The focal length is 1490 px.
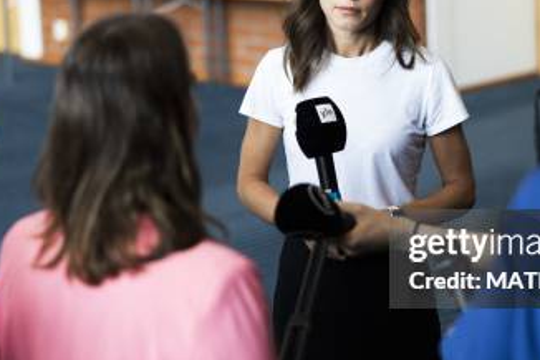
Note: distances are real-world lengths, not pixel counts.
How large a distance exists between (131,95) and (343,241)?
86 cm

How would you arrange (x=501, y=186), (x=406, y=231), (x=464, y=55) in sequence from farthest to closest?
(x=464, y=55)
(x=501, y=186)
(x=406, y=231)

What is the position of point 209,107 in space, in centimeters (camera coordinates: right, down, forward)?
(-33, -39, 805)

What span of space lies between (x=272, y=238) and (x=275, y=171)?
1.04m

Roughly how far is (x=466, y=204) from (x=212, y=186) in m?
3.85

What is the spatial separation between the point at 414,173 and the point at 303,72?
0.92 ft

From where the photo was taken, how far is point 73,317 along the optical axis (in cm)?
169

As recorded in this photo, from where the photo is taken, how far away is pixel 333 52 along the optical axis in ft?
8.97

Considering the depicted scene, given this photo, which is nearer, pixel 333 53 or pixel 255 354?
pixel 255 354

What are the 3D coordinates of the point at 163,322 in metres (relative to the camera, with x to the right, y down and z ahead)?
(-0.12, 0.16, 1.63)

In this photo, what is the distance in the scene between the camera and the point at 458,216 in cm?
269

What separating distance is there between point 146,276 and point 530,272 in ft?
1.37

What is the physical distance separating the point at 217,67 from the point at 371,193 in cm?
611

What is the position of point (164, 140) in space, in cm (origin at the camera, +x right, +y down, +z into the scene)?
(-12, -4, 164)

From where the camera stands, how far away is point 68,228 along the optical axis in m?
1.68

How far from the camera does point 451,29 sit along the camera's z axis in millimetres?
7807

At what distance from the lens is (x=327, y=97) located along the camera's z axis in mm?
2443

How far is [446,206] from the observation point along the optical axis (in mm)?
2658

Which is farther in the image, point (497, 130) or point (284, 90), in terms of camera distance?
point (497, 130)

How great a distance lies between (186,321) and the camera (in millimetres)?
1617

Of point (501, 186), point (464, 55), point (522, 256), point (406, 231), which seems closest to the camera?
point (522, 256)

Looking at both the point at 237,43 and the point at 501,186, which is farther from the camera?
the point at 237,43

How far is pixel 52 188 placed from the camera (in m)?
1.69
